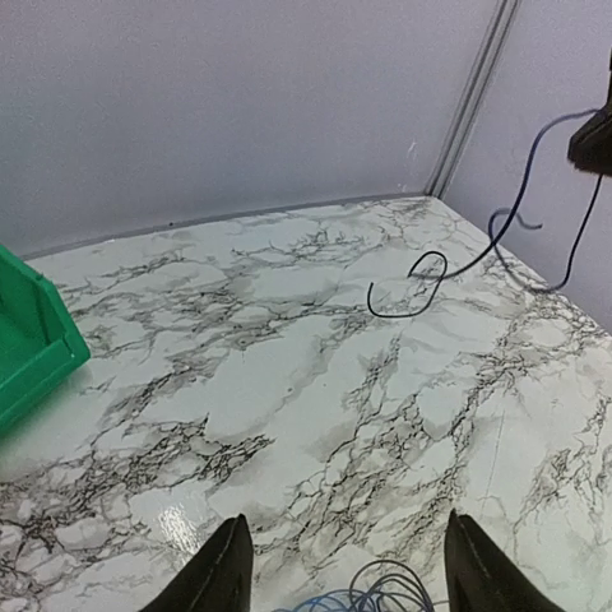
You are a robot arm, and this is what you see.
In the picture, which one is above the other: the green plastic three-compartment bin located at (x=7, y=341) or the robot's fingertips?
the green plastic three-compartment bin located at (x=7, y=341)
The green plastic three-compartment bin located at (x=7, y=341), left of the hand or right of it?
left
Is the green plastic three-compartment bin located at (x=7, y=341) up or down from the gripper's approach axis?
down
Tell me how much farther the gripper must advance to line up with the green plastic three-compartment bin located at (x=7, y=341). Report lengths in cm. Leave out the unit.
21.2
